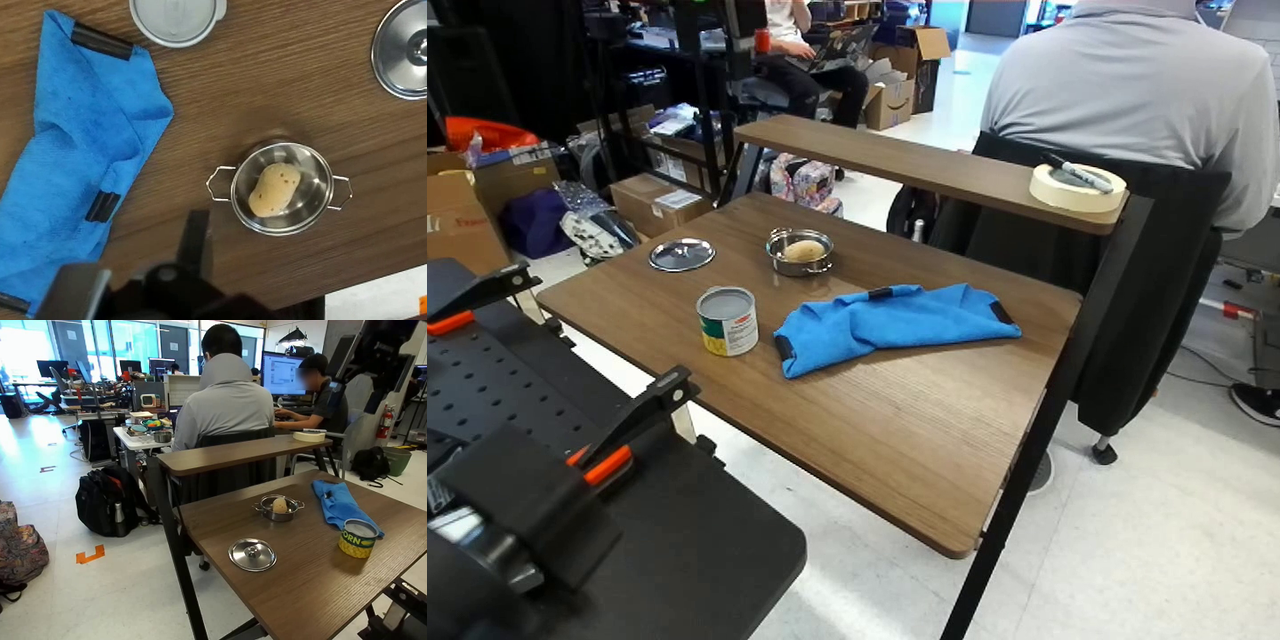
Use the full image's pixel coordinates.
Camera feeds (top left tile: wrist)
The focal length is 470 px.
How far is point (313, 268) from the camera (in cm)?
54.1
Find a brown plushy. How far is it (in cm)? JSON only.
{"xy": [274, 188], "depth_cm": 46.1}
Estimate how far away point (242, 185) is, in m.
0.474
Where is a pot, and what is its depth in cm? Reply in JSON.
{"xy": [312, 195], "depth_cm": 48.7}
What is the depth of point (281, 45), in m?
0.427
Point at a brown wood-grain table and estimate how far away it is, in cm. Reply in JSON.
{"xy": [396, 148], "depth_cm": 48.7}
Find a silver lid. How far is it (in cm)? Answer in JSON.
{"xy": [421, 46], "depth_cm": 44.3}
